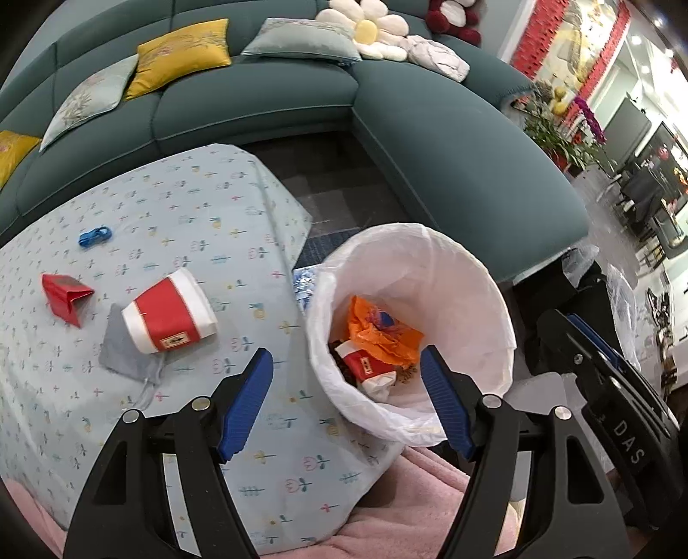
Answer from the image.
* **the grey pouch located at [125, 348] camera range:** 0.213 meters
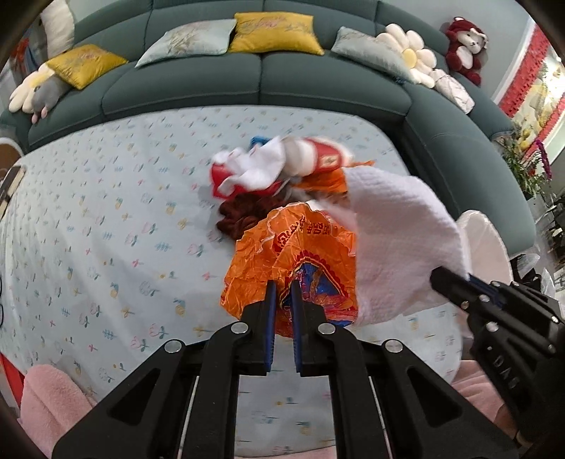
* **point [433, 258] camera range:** 0.123 meters
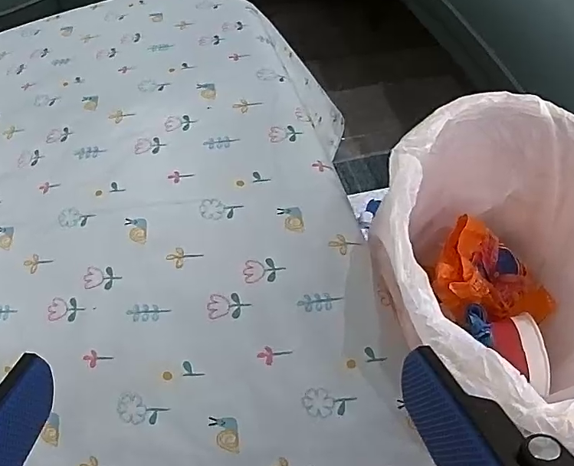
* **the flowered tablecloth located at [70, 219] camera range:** 0.291 meters
